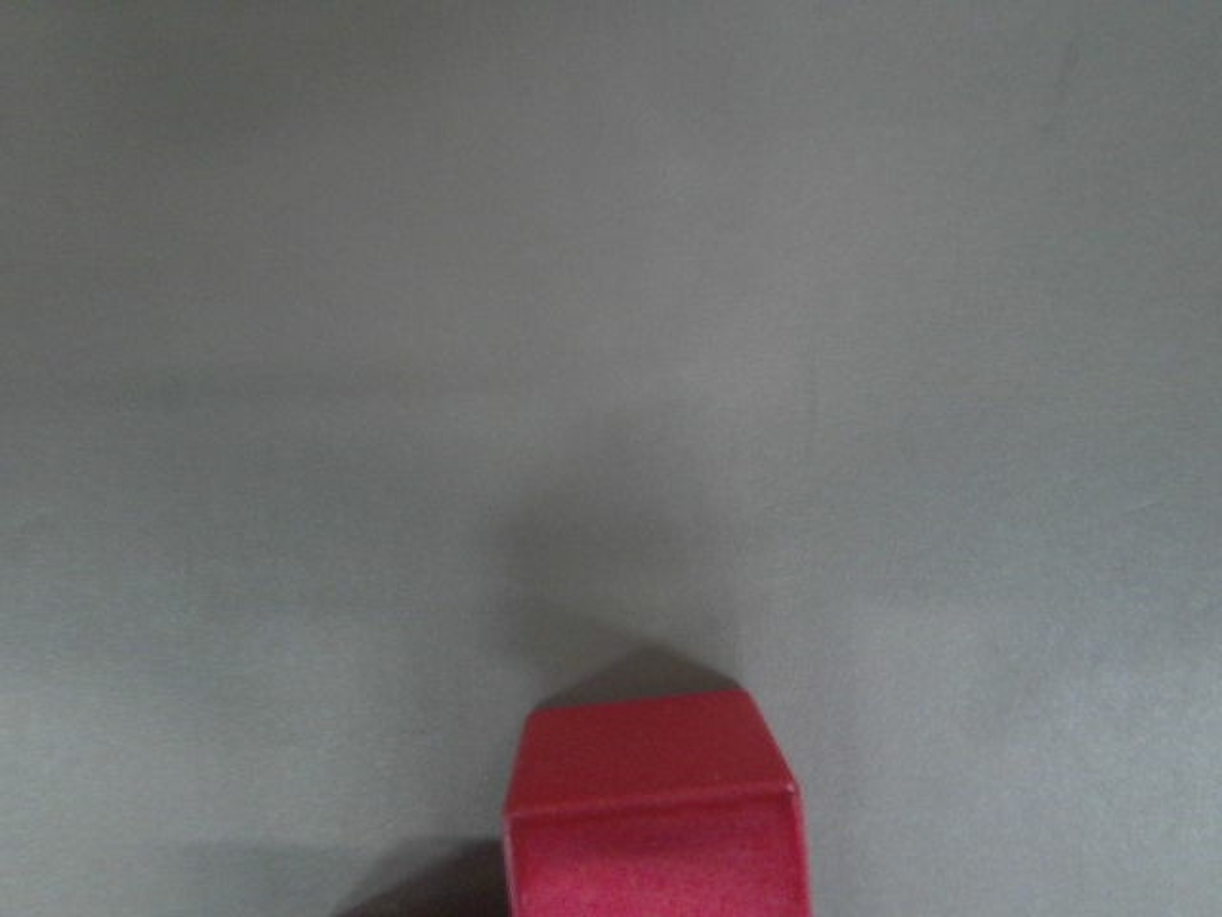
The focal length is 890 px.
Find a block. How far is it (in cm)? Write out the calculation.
Position in the image: (655, 807)
Edges: (506, 803), (799, 803)
Size in pixels = 799 − 506 = 293 px
Physical size ≈ 4.6 cm
Depth = focal length × physical size ÷ size in pixels = 890 × 4.6 ÷ 293 = 14.0 cm
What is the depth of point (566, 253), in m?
0.187
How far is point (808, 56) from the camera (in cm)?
18.6
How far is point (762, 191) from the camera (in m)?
0.187
